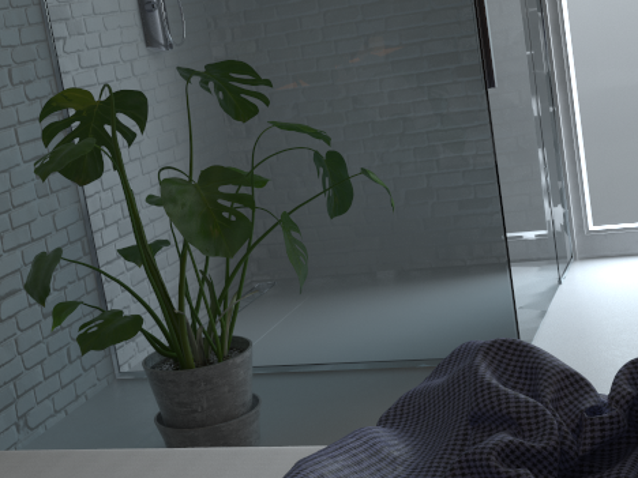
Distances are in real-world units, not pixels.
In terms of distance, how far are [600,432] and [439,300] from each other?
2154 mm

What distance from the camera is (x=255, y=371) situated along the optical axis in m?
3.95

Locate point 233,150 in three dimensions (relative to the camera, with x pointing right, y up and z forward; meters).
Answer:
(-0.27, 0.28, 3.79)

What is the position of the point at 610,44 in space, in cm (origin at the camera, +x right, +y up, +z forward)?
(109, 73, 456)

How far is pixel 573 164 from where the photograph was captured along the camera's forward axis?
4.66 m

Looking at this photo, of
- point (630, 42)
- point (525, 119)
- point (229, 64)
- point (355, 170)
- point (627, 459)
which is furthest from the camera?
point (630, 42)

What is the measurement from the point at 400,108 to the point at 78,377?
4.49ft

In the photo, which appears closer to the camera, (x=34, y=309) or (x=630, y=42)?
(x=34, y=309)

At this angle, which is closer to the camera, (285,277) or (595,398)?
(595,398)

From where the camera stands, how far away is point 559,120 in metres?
4.62

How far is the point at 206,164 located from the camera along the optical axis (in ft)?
12.6

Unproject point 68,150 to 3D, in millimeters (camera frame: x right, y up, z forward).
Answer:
(-599, 212, 2860)

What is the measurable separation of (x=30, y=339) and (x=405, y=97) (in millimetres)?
1359

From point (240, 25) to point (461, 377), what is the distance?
2166 millimetres

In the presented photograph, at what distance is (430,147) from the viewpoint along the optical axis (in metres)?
3.58

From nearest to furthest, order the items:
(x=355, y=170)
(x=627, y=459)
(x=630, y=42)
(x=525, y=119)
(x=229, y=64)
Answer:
(x=627, y=459) → (x=229, y=64) → (x=355, y=170) → (x=525, y=119) → (x=630, y=42)

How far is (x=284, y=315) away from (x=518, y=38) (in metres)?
1.21

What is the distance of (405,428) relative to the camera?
1785mm

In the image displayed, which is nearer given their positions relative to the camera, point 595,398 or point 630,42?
point 595,398

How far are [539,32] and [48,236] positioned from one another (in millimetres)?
1930

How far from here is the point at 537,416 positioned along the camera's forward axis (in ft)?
5.11

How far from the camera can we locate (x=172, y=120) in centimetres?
383

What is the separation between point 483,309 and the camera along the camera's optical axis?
365cm
